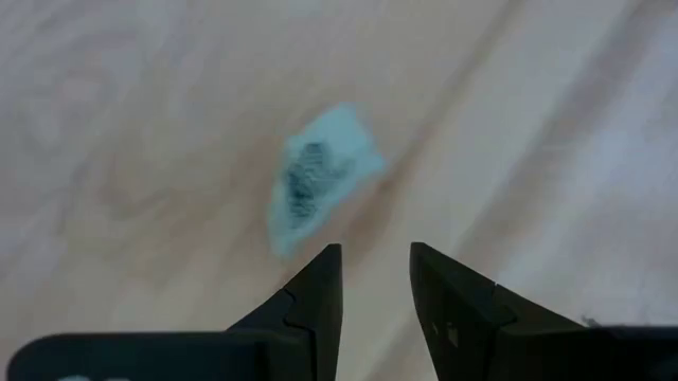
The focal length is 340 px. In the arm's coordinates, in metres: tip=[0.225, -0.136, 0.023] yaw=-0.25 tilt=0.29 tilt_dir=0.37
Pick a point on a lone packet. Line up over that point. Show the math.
Lone packet: pixel (319, 184)
Where the gripper would land: (347, 225)
Offset right in the image ≈ -0.011 m
Offset up in the image ≈ 0.017 m
Image right, in the arm's axes = (cos(yaw), sin(yaw)) = (cos(-0.25), sin(-0.25)) = (0.969, -0.247)
Image up, in the arm's axes = (-sin(yaw), cos(yaw)) = (0.247, 0.969)
Move = offset right × image right + offset up × image up = -0.011 × (0.969, -0.247) + 0.017 × (0.247, 0.969) = (-0.006, 0.019) m
New position = tip + move = (0.225, -0.136) + (-0.006, 0.019) = (0.219, -0.117) m
Length of the move = √((-0.006)² + 0.019²) = 0.01992 m
Lined up before the move (within 0.02 m)? 0.01992 < 0.02, so yes
